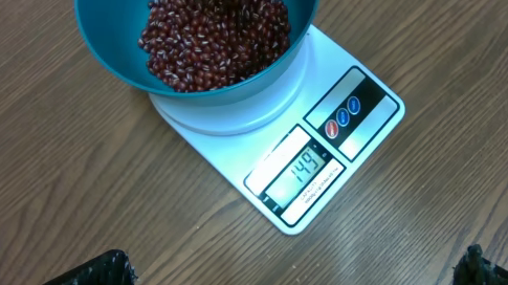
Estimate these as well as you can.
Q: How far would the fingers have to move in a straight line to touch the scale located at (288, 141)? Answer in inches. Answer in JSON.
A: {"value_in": 7.5}
